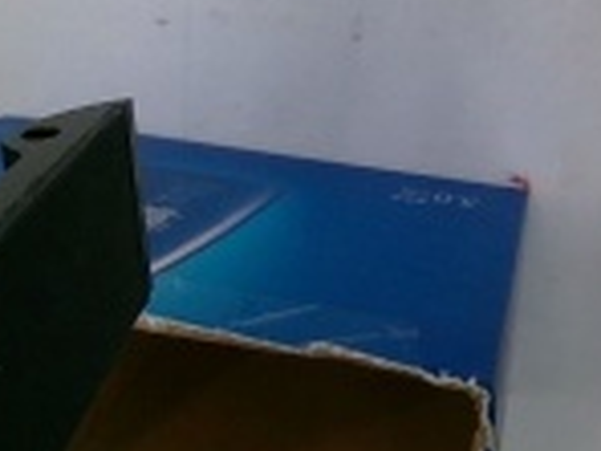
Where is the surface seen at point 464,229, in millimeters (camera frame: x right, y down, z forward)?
(60, 1, 317)

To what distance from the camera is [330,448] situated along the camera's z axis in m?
0.354

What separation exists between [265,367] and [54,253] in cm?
33.0

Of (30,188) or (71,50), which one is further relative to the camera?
(71,50)

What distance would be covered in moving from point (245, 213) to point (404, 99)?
0.306 ft

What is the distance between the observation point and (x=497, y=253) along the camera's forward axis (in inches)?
11.80

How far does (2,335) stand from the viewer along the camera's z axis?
0.079 meters

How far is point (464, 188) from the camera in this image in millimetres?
364

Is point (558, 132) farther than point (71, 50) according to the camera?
No

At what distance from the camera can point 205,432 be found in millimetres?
365

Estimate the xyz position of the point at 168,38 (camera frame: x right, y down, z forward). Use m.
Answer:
(-0.057, -0.083, 0.394)

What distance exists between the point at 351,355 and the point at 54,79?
24.7 cm

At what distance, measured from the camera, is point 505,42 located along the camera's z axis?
0.350 metres

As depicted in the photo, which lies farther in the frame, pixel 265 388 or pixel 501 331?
pixel 265 388

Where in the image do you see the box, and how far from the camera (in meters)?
(225, 392), 0.394 meters

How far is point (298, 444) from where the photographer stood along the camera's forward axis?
36.0cm

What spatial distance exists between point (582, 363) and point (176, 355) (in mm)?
183

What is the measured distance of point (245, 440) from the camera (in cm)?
36.2
